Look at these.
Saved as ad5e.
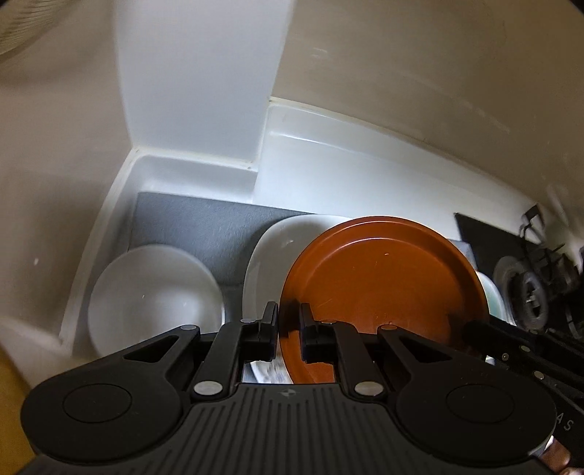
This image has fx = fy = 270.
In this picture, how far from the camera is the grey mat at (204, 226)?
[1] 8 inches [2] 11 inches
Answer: 2
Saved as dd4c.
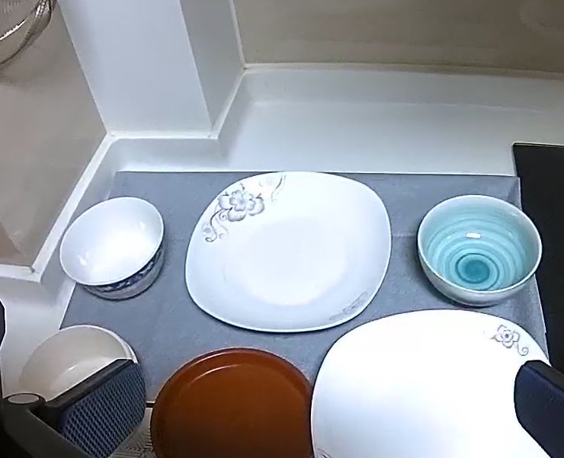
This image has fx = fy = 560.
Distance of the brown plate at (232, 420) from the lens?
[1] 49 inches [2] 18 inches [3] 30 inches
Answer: 2
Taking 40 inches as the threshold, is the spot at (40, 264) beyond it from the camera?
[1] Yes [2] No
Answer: 2
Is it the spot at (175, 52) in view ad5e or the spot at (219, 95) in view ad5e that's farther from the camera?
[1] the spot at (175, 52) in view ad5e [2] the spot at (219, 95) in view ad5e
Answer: 2
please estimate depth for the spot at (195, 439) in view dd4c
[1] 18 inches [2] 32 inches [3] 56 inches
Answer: 1
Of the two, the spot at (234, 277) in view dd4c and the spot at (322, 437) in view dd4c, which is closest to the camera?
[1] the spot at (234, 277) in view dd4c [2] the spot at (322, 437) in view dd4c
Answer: 2
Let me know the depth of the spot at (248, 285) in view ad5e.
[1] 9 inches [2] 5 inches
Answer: 1
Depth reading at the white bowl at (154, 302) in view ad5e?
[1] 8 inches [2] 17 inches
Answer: 1
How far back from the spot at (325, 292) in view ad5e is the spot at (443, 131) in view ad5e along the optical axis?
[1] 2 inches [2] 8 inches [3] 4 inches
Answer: 2
